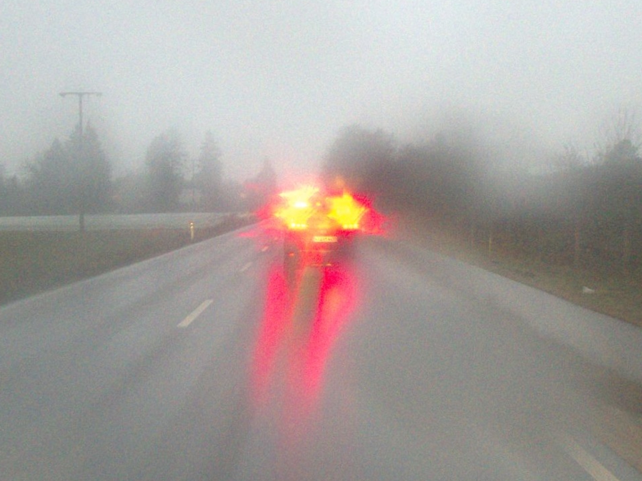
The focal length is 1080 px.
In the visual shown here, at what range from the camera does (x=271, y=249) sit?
22179mm

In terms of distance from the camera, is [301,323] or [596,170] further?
[596,170]

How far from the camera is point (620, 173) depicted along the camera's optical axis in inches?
2008

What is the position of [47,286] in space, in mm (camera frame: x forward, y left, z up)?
(24523, 6159, -977)

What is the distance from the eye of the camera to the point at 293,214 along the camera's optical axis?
22.2 metres

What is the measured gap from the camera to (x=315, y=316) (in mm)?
22202

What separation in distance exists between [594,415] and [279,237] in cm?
1409

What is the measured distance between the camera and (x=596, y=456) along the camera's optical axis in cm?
679

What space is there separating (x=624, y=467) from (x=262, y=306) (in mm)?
15753

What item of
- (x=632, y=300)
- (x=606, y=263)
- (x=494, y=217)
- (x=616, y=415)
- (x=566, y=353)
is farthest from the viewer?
(x=494, y=217)

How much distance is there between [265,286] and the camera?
22.1 m

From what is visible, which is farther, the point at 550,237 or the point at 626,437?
the point at 550,237

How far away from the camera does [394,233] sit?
2224 cm

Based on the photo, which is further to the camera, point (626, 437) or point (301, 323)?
point (301, 323)

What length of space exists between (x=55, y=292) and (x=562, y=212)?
23.0 m

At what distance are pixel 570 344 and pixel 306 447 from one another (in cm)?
675

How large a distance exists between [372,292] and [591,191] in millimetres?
22581

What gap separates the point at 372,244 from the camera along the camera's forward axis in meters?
22.3

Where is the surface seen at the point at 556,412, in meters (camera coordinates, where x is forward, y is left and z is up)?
(8.40, -1.83, -1.27)

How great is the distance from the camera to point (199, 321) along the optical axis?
15140 mm

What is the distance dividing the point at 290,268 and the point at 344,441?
1490 cm

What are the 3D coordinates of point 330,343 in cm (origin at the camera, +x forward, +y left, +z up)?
(2216, -19, -199)

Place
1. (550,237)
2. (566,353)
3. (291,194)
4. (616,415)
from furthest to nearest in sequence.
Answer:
1. (550,237)
2. (291,194)
3. (566,353)
4. (616,415)
